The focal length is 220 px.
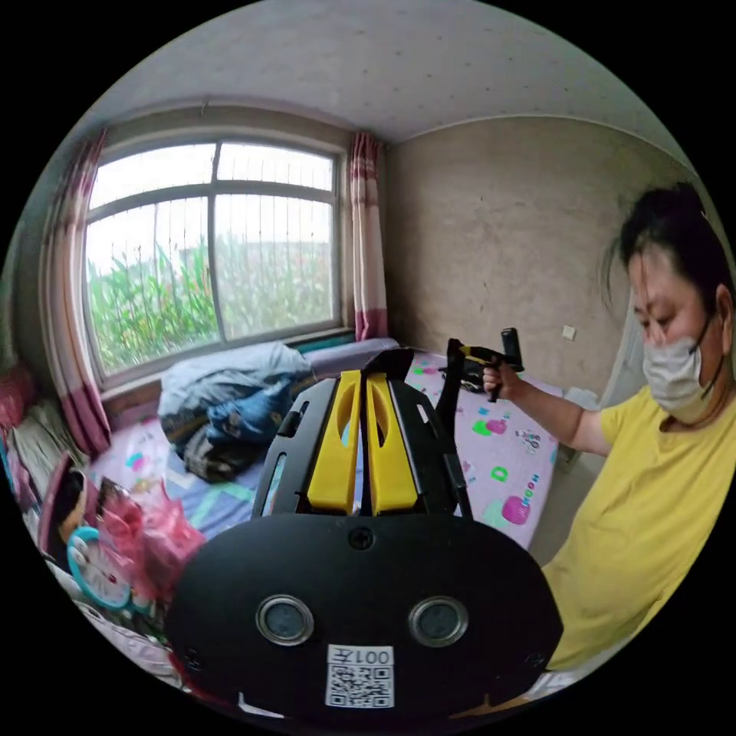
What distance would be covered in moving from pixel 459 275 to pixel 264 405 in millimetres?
2160

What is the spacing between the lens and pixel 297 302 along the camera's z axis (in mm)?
2250

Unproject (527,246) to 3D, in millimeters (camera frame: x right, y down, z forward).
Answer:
(1402, -1139, 1432)

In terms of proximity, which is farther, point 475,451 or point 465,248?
point 465,248

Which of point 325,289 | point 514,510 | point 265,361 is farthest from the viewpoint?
point 325,289

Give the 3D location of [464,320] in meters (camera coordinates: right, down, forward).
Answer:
(1.000, -0.564, 2.150)

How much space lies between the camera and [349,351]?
2.026 meters

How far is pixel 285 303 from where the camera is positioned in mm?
2166

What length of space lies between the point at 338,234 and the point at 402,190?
1052 mm

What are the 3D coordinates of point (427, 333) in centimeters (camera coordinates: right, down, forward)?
(68.9, -48.3, 255.4)

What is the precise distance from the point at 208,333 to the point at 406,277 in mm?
2326

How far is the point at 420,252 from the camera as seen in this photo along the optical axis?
229.9 cm

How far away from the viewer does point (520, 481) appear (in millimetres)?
877

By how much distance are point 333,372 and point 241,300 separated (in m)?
1.182

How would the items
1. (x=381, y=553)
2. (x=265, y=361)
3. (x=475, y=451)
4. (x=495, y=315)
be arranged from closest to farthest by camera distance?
(x=381, y=553), (x=475, y=451), (x=265, y=361), (x=495, y=315)

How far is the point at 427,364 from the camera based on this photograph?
2313 mm

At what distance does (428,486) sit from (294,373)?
148.1 centimetres

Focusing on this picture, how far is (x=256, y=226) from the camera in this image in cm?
164.4

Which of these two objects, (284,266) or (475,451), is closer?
(475,451)

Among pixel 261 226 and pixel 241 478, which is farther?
pixel 261 226

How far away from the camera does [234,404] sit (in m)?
1.075

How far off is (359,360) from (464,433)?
3.736 ft

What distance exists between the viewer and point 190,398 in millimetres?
1065
